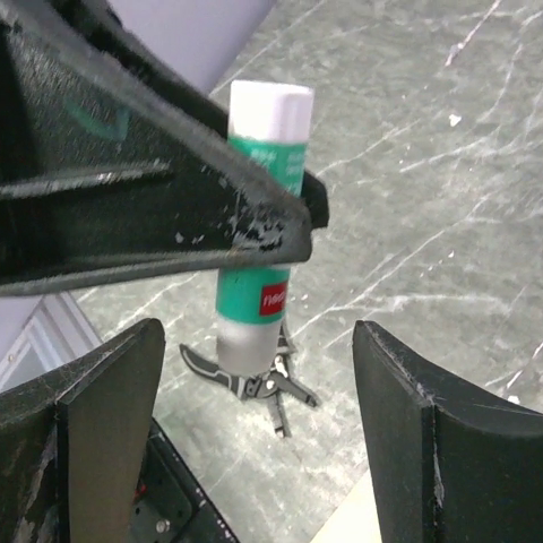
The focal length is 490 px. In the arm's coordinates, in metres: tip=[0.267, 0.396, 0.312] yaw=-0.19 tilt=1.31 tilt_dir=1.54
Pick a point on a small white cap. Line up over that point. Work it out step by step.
Small white cap: at (269, 106)
Going straight down, the gripper lands at: (258, 330)
Error right in the picture ≈ 0.034 m
Error up in the picture ≈ 0.035 m
Picture right, in the arm's axes = (cos(yaw), sin(yaw)) = (cos(-0.19), sin(-0.19)) = (0.982, -0.189)
Picture up, in the arm's axes = (-sin(yaw), cos(yaw)) = (0.189, 0.982)
Move = error right × picture right + error up × picture up = 0.034 × (0.982, -0.189) + 0.035 × (0.189, 0.982) = (0.040, 0.028) m
New position = tip + move = (0.267, 0.396) + (0.040, 0.028) = (0.307, 0.424) m
Distance to move = √(0.040² + 0.028²) = 0.049 m
Already lined up (within 0.02 m)? 0.049 ≥ 0.02, so no
